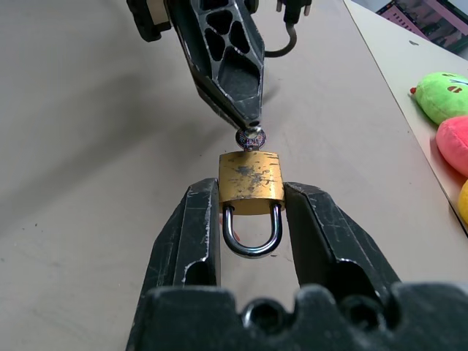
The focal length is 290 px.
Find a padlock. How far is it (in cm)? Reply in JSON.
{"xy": [251, 180], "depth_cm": 9.9}
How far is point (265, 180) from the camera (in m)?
0.100
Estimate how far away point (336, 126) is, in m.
0.274
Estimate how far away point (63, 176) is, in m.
0.140
